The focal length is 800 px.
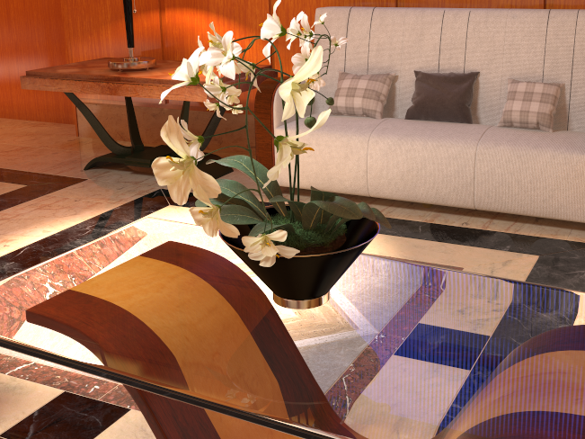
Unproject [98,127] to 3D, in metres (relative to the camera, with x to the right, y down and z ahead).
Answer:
(-1.12, -0.53, 4.63)

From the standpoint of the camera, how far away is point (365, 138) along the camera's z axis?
150 inches

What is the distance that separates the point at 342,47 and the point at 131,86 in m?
1.13

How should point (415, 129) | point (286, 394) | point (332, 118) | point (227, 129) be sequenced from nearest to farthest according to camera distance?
point (286, 394), point (415, 129), point (332, 118), point (227, 129)

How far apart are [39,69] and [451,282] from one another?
3.48 metres

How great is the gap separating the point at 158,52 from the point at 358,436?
424 cm

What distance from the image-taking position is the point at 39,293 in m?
1.79

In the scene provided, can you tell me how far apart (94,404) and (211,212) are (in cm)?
120

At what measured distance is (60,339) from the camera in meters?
1.57

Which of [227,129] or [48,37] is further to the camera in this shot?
[48,37]

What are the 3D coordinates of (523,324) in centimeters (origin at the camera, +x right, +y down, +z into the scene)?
(45, 20, 156)

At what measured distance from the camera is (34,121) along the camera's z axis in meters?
6.27

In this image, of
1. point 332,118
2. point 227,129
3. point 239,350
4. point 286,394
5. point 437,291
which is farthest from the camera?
point 227,129

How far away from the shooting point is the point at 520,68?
3757 millimetres

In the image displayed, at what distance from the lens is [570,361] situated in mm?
1417

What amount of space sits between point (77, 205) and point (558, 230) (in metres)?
2.35

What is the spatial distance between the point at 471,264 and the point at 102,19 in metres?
3.22

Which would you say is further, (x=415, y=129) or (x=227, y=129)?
(x=227, y=129)

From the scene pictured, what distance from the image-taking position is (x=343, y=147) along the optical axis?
12.6ft

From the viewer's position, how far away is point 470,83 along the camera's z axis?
12.6 feet

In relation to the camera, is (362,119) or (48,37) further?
(48,37)

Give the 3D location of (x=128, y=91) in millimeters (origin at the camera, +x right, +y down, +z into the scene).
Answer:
(-864, -674, 4195)

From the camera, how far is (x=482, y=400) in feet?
4.29
